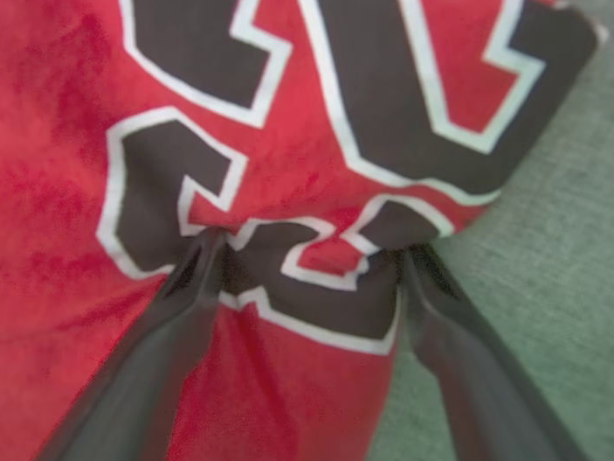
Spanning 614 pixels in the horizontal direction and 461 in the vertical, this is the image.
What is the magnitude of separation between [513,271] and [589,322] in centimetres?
1.6

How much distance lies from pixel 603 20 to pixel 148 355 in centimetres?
9.5

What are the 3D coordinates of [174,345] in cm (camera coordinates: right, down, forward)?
(-2.4, 2.0, 7.6)

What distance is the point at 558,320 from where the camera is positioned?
8.4 centimetres

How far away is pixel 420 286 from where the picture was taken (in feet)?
0.280

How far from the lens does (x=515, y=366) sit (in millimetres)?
71

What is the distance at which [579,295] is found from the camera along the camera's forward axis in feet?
0.266

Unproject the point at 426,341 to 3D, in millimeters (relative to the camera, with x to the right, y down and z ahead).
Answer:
(23, 21, 82)

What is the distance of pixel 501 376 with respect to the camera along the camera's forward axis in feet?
0.226

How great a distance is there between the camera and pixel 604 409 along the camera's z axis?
8.4 centimetres

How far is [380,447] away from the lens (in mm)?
101

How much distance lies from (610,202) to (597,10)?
0.107 ft

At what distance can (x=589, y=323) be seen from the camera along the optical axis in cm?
8.1

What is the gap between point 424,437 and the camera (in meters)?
0.096

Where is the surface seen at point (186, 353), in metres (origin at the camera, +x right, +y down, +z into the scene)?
(-0.022, 0.023, 0.080)

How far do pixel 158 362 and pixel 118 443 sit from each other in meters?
0.014
